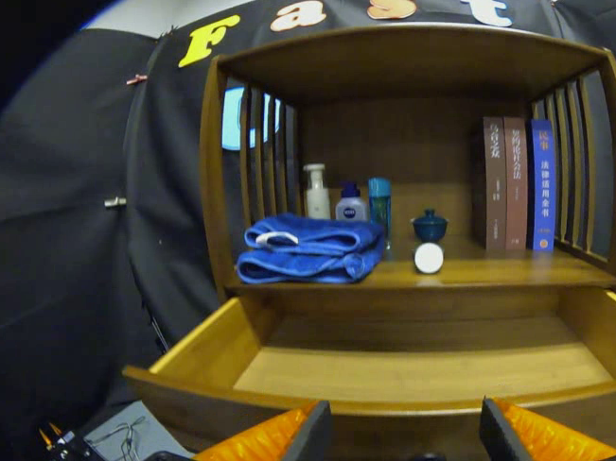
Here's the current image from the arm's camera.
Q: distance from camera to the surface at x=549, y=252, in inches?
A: The surface at x=549, y=252 sits about 15.4 inches away.
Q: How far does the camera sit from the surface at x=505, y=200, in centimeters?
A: That's 43.7 centimeters.
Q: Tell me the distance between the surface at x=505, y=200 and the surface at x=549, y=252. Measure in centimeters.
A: Around 12.6 centimeters, point to point.
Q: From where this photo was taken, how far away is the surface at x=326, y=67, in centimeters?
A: Its depth is about 45.1 centimeters.
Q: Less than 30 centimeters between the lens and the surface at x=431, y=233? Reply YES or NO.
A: NO.
